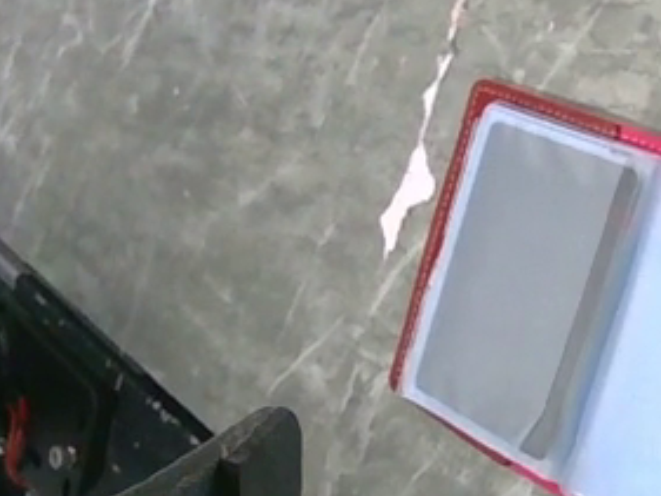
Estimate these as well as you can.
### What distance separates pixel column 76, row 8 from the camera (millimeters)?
525 mm

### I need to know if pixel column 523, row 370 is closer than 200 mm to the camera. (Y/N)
N

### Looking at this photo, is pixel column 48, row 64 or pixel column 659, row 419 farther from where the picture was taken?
pixel column 48, row 64

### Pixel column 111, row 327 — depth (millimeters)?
486 mm

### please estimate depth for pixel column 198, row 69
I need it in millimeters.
442 mm

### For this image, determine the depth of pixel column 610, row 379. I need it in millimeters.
261 mm

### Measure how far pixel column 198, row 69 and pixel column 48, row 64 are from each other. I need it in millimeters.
135 mm

